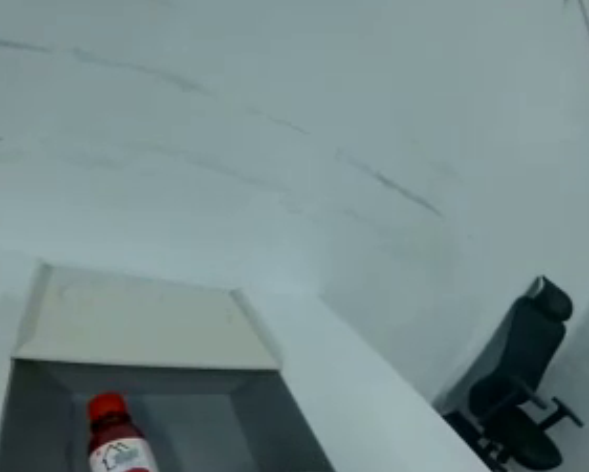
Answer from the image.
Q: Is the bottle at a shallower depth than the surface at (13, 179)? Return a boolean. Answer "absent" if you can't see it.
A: True
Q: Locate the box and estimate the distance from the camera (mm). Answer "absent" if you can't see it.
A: (141, 319), 242 mm
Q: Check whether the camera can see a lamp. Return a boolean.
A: False
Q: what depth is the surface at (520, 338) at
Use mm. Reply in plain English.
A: Estimated at 1454 mm.
